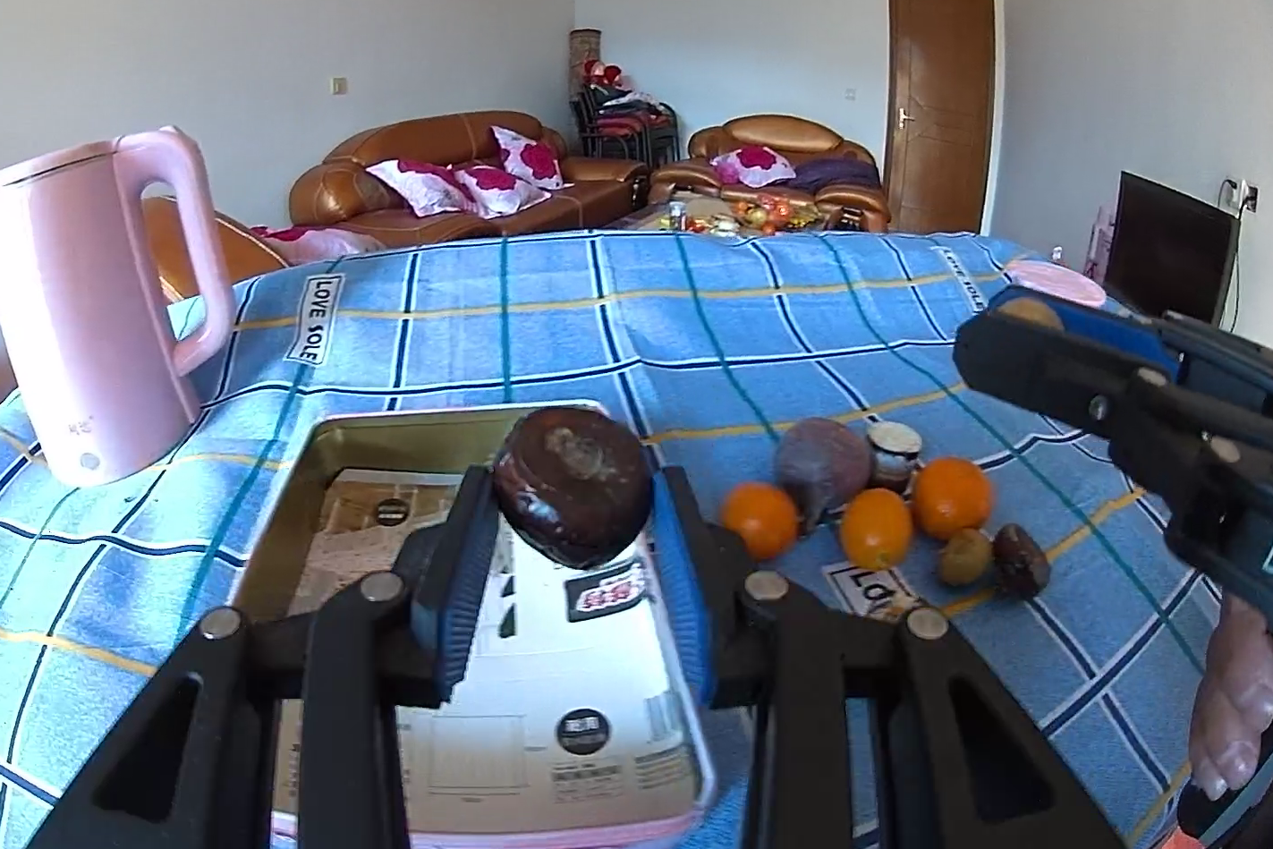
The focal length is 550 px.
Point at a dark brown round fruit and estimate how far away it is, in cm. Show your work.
Position in the image: (572, 473)
Opposite edges: (504, 446), (645, 524)
Size in the image = sqrt((645 - 504)**2 + (524 - 446)**2) = 161 px
True size ~ 3.4 cm
Distance from the camera = focal length * true size / size in the image = 550 * 3.4 / 161 = 11.6 cm
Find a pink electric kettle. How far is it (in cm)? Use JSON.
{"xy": [130, 417], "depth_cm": 26.9}
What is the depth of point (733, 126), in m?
3.637
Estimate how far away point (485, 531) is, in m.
0.102
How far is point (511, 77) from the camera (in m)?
3.556
